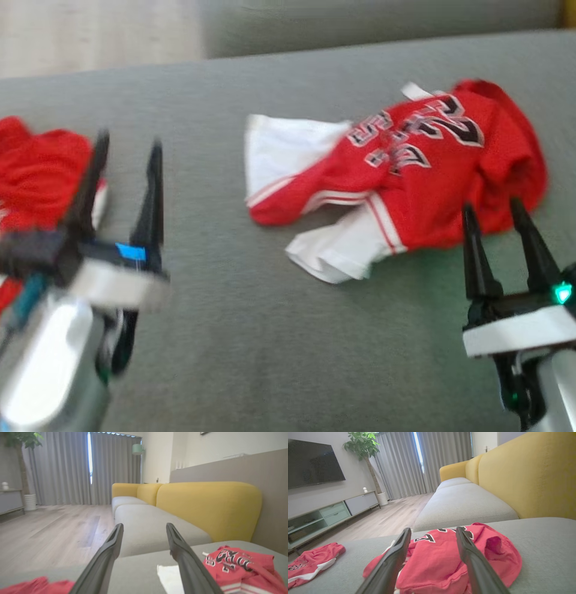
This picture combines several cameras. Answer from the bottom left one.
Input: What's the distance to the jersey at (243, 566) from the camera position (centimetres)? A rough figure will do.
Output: ~23 centimetres
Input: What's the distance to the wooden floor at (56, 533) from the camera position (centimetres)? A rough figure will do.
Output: ~134 centimetres
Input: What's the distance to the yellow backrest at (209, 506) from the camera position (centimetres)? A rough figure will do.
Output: ~76 centimetres
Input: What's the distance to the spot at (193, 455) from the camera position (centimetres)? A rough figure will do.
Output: ~165 centimetres
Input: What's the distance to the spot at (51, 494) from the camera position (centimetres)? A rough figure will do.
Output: ~295 centimetres
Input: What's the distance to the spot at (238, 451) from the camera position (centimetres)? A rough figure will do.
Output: ~105 centimetres
